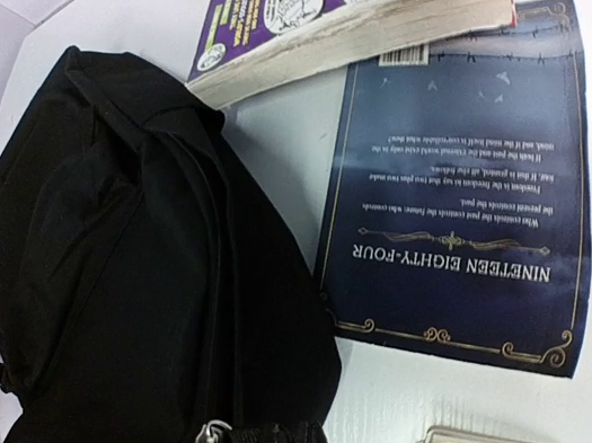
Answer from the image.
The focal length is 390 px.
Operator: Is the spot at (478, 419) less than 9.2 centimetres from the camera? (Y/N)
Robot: N.
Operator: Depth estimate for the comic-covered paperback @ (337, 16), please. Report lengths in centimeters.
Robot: Looks like 19.0 centimetres.
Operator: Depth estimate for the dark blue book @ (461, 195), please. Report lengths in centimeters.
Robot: The dark blue book @ (461, 195) sits about 18.4 centimetres away.
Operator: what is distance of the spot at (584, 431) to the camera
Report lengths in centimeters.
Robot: Maybe 14.5 centimetres.
